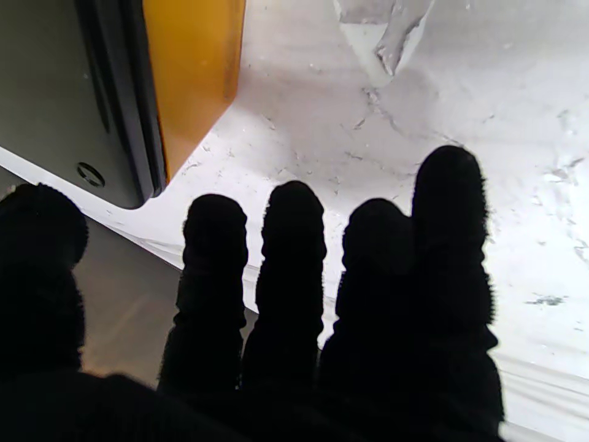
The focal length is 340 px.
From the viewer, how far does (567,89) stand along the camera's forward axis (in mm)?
110

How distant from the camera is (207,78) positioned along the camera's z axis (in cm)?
12.5

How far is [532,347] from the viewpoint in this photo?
0.733ft

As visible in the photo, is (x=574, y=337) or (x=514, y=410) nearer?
(x=574, y=337)

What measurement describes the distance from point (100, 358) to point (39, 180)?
239 mm

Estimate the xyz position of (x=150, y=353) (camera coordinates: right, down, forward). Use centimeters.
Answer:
(-16.4, 15.0, 36.6)

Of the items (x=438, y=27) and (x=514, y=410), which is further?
(x=514, y=410)

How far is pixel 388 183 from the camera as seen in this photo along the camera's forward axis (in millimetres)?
168

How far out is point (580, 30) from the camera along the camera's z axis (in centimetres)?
9.9

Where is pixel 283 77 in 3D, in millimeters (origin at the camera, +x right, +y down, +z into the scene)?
(-5, -63, 147)

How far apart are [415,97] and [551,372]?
22.2 cm

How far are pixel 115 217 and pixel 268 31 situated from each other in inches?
12.88

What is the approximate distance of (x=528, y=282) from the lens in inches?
7.12

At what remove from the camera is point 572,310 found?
18.3 cm

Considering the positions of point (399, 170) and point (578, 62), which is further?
point (399, 170)

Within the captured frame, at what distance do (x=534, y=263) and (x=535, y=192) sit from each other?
0.047m

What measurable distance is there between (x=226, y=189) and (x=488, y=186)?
155 mm

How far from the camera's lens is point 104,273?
0.395 m

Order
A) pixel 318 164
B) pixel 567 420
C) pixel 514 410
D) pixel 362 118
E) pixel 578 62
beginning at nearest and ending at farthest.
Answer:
pixel 578 62 < pixel 362 118 < pixel 318 164 < pixel 567 420 < pixel 514 410

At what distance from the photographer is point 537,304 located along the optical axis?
190 millimetres

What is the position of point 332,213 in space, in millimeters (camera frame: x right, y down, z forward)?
(22, -4, 204)

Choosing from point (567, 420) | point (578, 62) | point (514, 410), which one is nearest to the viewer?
point (578, 62)

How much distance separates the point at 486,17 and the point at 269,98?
0.088 metres
